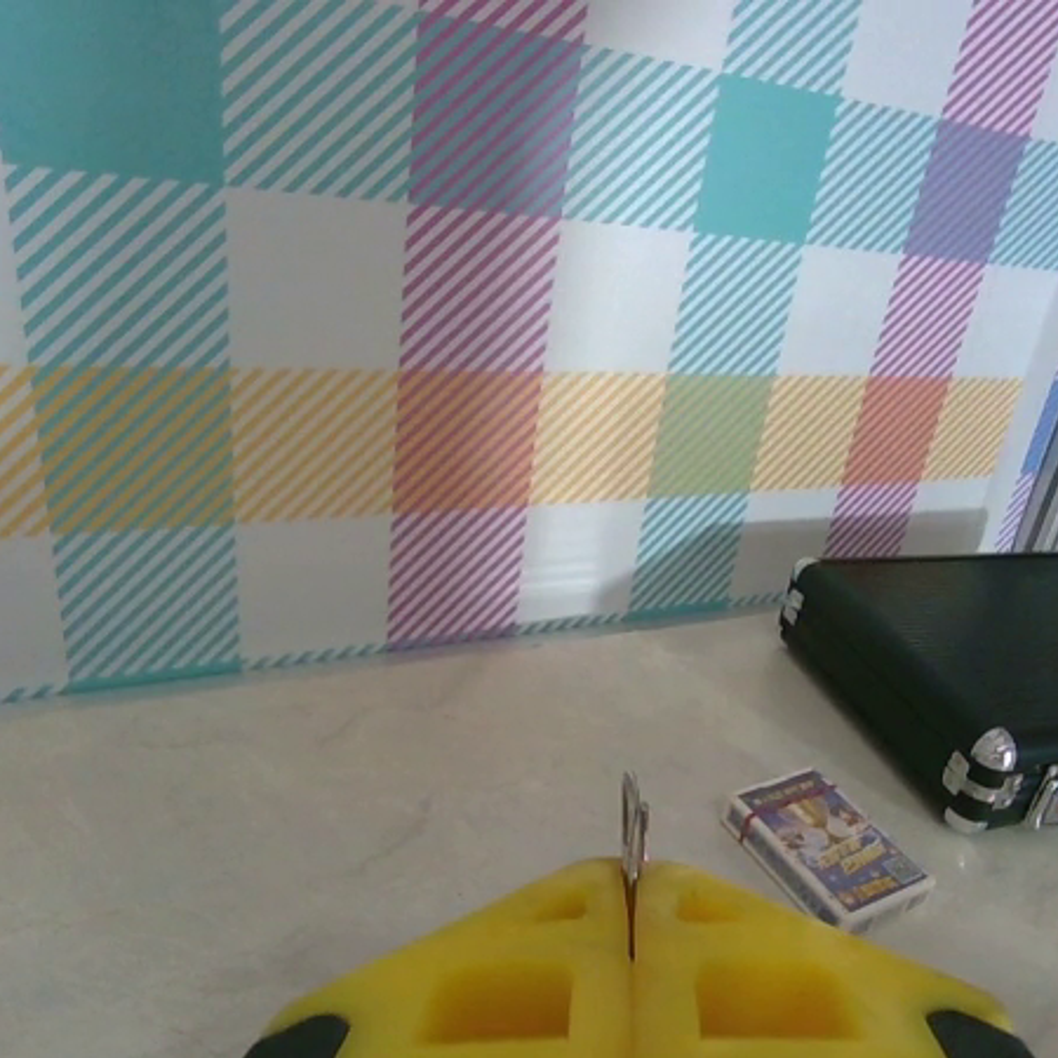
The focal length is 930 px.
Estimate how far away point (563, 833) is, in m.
0.45
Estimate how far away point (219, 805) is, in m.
0.42
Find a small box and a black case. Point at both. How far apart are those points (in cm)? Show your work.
Small box: at (842, 871), depth ≈ 42.6 cm
Black case: at (1009, 675), depth ≈ 51.4 cm
Difference across the image ≈ 13.9 cm
Depth difference = 51.4 − 42.6 = 8.8 cm
Distance = √(difference across the image² + depth difference²) = √(13.9² + 8.8²) = 16.5 cm
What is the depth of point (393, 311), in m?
0.49
